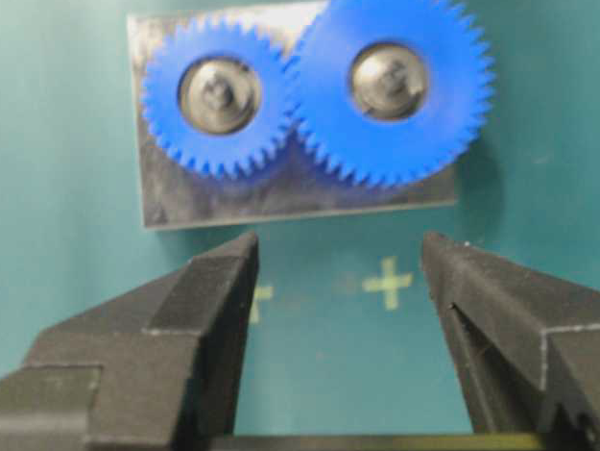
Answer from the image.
Give me the range from the camera to the spot at pixel (264, 385). Measure in centimetres. Answer in a sentence.
=> I'd say 32.3cm.
So how far away from us is the grey washer seen at (219, 94) in this picture in centimetres? Tell me briefly.
=> Somewhere near 25.7cm.
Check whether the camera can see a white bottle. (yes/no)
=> no
I want to know how far the spot at pixel (403, 208) is from the camera. Measure in centimetres. Answer in a sentence.
=> The depth is 30.7cm.
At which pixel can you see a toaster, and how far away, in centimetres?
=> I can't find the toaster in this picture.
